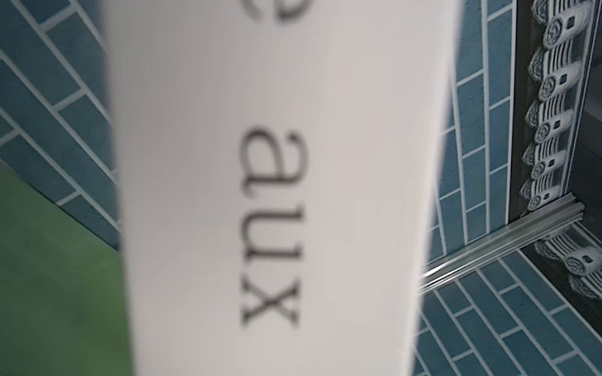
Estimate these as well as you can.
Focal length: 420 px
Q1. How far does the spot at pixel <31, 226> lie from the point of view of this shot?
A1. 384 millimetres

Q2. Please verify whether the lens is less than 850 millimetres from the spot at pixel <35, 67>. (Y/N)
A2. Y

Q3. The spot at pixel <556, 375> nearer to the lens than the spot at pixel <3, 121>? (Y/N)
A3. N

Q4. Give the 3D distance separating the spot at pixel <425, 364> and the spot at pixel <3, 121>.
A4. 693 millimetres

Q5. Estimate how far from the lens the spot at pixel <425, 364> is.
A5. 728 millimetres

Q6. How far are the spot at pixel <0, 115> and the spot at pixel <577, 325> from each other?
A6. 827 millimetres

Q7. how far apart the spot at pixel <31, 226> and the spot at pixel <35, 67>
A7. 141 millimetres

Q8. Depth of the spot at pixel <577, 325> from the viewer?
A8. 697 millimetres

